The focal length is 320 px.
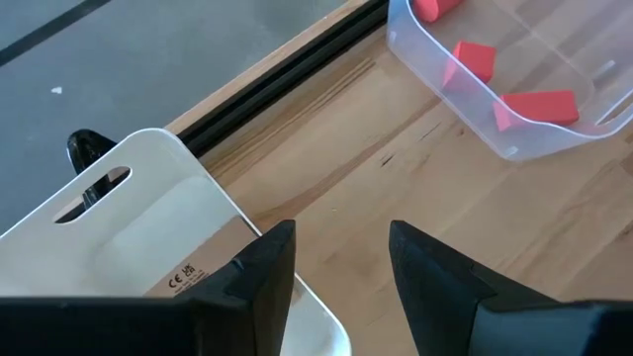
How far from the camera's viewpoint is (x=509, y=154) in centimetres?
26.9

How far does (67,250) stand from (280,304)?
0.240 meters

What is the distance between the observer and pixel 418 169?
0.278m

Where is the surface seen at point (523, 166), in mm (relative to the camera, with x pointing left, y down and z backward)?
(-178, -13, -276)

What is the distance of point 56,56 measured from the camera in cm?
115.7

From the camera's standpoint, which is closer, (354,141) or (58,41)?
(354,141)

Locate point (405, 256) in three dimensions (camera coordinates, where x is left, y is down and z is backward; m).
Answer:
(-0.025, 0.022, -0.092)

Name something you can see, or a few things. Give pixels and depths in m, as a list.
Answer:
- white handled bin [130,237]: 0.267 m

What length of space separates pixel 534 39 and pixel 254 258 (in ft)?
1.173

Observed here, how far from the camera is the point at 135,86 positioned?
3.660ft

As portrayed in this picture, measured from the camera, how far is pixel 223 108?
0.921ft

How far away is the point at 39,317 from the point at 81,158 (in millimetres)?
273

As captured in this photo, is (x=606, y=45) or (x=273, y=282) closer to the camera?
(x=273, y=282)

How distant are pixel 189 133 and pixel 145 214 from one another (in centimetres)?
7.8

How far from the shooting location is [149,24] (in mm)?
1181

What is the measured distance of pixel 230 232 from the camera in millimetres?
252

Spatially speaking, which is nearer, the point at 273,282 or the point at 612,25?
the point at 273,282

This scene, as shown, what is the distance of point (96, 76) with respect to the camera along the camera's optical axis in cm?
113.0
